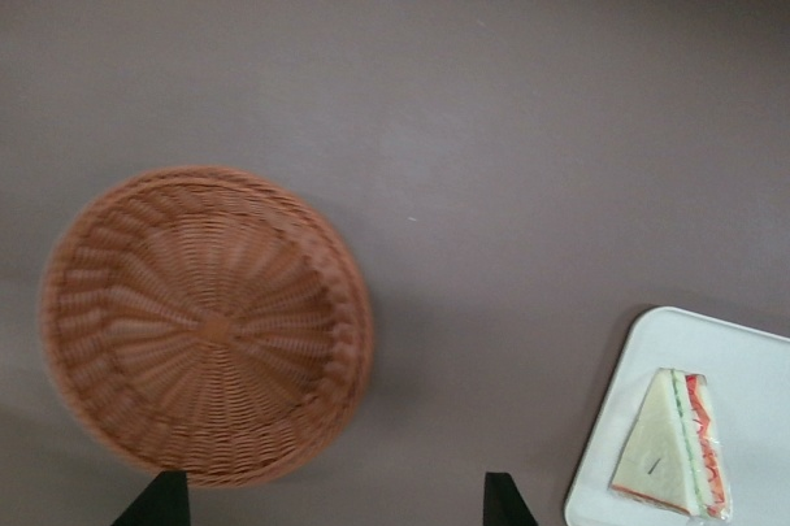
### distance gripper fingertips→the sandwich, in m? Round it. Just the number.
0.43

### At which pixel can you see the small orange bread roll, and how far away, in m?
Not visible

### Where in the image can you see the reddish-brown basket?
(204,326)

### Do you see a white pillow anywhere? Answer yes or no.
No

